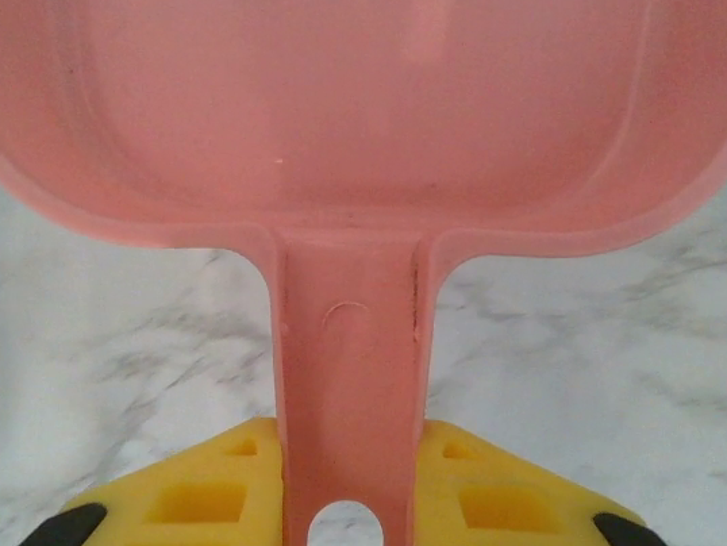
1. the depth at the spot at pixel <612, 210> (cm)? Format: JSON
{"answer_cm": 9.5}
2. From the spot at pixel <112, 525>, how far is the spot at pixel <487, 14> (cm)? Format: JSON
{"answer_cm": 11.4}
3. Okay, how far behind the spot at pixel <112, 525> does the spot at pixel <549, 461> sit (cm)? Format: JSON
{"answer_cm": 27.1}
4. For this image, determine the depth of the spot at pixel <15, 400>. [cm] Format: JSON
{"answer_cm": 28.4}
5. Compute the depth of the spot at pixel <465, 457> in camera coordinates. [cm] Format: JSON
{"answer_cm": 8.2}
